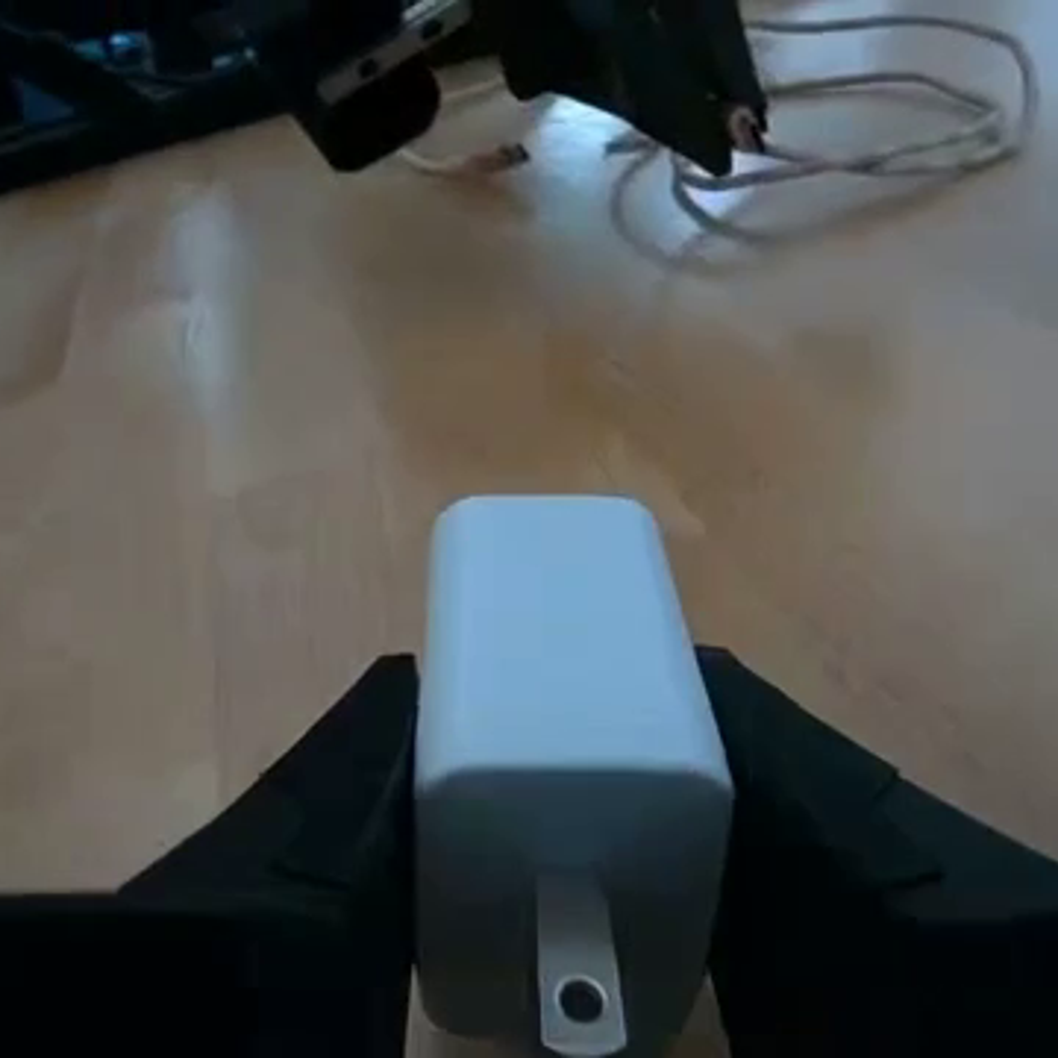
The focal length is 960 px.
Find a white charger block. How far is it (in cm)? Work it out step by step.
Location: (568, 721)
Edges: (415, 775), (730, 775)
Apparent span = 730 - 415 = 315 px
Physical span ≈ 2.3 cm
Distance from the camera = focal length × physical span / apparent span = 960 × 2.3 / 315 = 7.0 cm
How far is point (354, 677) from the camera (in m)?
0.148
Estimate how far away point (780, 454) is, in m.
0.172
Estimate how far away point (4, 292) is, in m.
0.354
